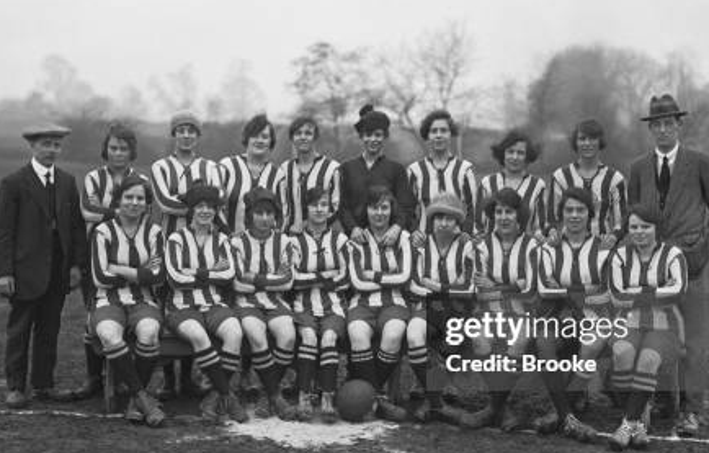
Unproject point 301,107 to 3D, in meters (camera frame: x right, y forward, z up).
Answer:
(-1.10, 18.86, 2.46)

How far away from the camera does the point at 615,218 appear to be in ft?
19.4

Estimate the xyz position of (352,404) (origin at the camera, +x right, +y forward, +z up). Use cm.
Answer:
(-1, 532, -104)

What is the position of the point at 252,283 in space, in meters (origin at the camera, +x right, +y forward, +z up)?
(-0.63, 5.61, -0.35)

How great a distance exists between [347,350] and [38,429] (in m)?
1.85

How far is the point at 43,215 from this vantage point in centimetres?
580

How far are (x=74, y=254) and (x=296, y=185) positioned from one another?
153 cm

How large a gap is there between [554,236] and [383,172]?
119 cm

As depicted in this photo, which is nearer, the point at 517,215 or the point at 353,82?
the point at 517,215

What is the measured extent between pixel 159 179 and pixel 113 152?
0.35 meters

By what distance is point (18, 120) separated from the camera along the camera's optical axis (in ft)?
68.5

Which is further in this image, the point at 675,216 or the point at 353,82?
the point at 353,82

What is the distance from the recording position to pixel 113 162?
5935 millimetres

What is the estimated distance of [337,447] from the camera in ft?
16.1

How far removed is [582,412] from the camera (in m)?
5.79

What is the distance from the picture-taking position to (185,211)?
5953 mm

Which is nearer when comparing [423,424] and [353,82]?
[423,424]

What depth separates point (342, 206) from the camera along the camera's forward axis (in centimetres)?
615

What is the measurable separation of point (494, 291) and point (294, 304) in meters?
1.24

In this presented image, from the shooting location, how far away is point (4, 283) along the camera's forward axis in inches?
224

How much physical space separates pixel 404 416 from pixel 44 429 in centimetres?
210
